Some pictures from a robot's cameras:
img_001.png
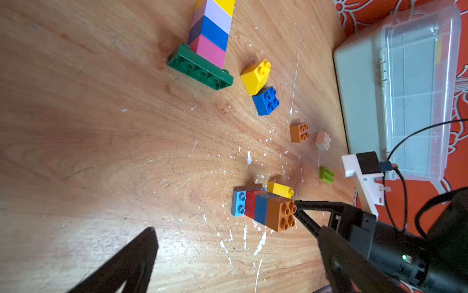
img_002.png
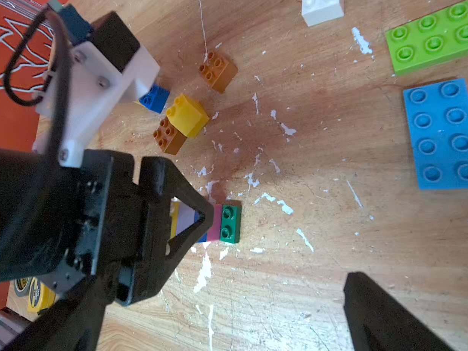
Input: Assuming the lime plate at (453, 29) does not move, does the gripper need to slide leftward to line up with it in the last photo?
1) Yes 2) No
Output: 2) No
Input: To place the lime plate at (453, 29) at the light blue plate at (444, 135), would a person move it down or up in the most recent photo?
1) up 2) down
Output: 2) down
